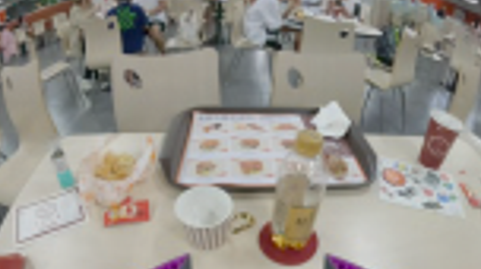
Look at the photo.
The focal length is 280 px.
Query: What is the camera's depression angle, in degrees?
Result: 32
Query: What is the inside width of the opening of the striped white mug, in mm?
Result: 74
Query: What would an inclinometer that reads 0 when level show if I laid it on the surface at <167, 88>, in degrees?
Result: 74
